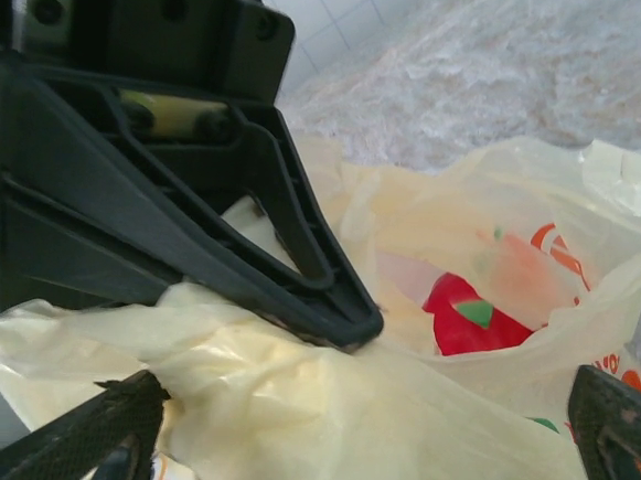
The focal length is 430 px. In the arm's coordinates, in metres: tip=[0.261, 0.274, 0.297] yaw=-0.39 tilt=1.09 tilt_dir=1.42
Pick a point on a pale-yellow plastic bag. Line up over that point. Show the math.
Pale-yellow plastic bag: pixel (276, 415)
Going straight down, the gripper lands at: (366, 391)
Error right in the image ≈ -0.010 m
Error up in the image ≈ -0.008 m
Image right, in the arm's axes = (cos(yaw), sin(yaw)) = (cos(-0.39), sin(-0.39)) = (0.925, -0.380)
Image up, in the arm's axes = (-sin(yaw), cos(yaw)) = (0.380, 0.925)
Move = error right × image right + error up × image up = -0.010 × (0.925, -0.380) + (-0.008) × (0.380, 0.925) = (-0.012, -0.004) m
New position = tip + move = (0.261, 0.274) + (-0.012, -0.004) = (0.249, 0.270) m
Length of the move = √((-0.012)² + (-0.004)²) = 0.013 m
Lined up before the move (within 0.02 m)? 0.013 < 0.02, so yes
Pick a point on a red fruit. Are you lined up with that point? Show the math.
Red fruit: pixel (469, 326)
Going straight down, the gripper lands at: (366, 391)
Error right in the image ≈ -0.009 m (measured in the arm's xy plane; from this camera angle, the point appears right of the landing spot)
Error up in the image ≈ 0.082 m
Image right, in the arm's axes = (cos(yaw), sin(yaw)) = (cos(-0.39), sin(-0.39)) = (0.925, -0.380)
Image up, in the arm's axes = (-sin(yaw), cos(yaw)) = (0.380, 0.925)
Move = error right × image right + error up × image up = -0.009 × (0.925, -0.380) + 0.082 × (0.380, 0.925) = (0.023, 0.079) m
New position = tip + move = (0.261, 0.274) + (0.023, 0.079) = (0.284, 0.353) m
Length of the move = √(0.023² + 0.079²) = 0.082 m
Lined up (within 0.02 m)? 0.082 ≥ 0.02, so no
